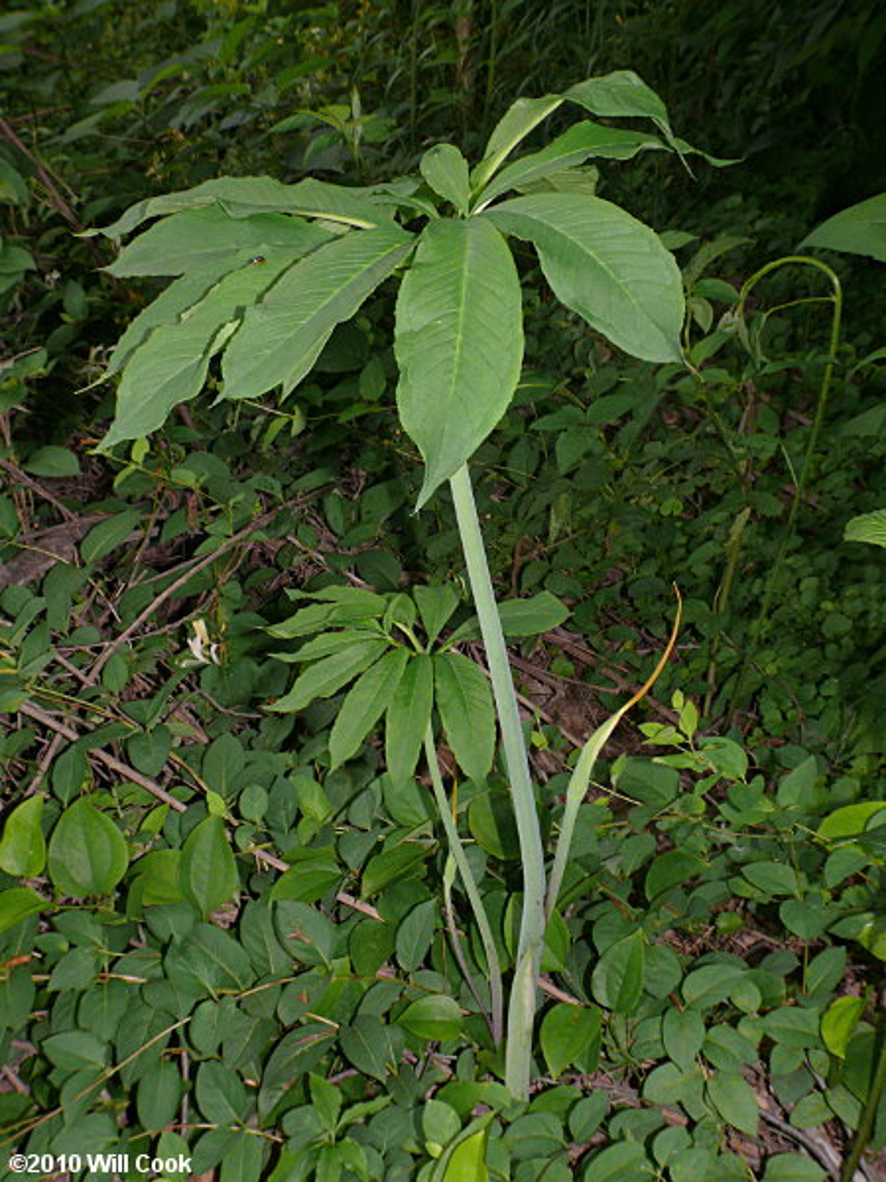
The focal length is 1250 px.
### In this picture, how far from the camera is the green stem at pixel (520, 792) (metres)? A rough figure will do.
0.65 m

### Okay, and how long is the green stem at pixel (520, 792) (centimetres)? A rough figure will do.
33 cm

